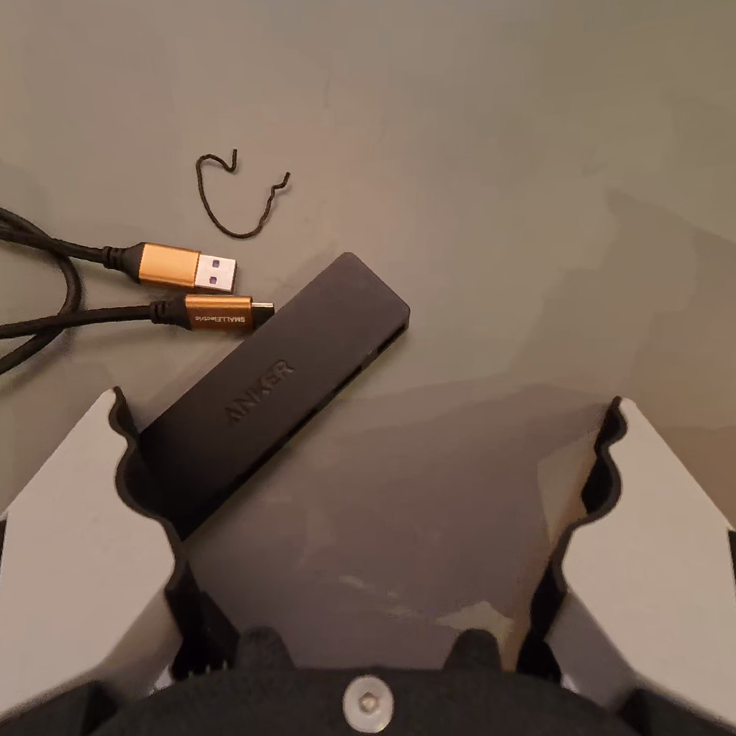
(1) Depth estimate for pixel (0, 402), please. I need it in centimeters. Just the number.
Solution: 13.7
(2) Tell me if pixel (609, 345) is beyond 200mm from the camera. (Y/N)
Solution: N.
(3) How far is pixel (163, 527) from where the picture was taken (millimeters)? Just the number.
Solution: 74
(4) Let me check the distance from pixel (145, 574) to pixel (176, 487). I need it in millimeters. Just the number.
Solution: 59
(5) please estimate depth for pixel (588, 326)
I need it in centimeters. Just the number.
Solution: 14.8
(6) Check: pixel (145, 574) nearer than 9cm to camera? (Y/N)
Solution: Y.
